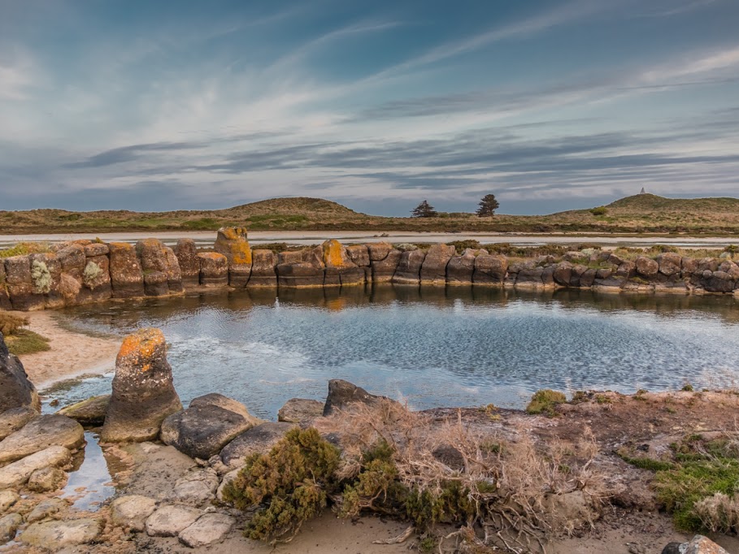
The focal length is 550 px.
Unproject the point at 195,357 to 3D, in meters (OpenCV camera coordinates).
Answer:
(-5.25, 2.44, 16.57)

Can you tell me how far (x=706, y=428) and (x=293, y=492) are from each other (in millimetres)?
7944

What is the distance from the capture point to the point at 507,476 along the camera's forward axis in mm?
7065

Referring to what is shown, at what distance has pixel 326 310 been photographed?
2485cm

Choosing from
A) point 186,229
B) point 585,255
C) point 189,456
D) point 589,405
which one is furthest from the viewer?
point 186,229

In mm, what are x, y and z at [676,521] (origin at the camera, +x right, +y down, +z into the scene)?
(4021, 3199, 7336)

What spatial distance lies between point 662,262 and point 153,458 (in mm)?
30148

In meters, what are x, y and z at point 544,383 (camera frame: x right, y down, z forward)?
(4.53, 2.78, 14.46)

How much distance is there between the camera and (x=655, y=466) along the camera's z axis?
8.71 metres

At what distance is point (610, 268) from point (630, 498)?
26.2 meters

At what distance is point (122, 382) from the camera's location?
10.5 meters

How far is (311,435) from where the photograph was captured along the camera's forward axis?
8029mm

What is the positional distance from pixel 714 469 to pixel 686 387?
568 cm

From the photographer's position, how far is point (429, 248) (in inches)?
1377

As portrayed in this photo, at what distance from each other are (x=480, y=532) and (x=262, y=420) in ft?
18.3

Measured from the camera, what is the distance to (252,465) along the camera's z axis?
7730 millimetres

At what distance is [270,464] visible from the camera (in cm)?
752

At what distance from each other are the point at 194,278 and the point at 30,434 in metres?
21.3

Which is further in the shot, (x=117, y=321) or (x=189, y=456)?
(x=117, y=321)

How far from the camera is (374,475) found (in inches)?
291

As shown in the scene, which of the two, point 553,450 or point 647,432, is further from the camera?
point 647,432

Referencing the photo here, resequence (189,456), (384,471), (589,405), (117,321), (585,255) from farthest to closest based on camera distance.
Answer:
(585,255)
(117,321)
(589,405)
(189,456)
(384,471)

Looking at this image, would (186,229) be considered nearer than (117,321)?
No
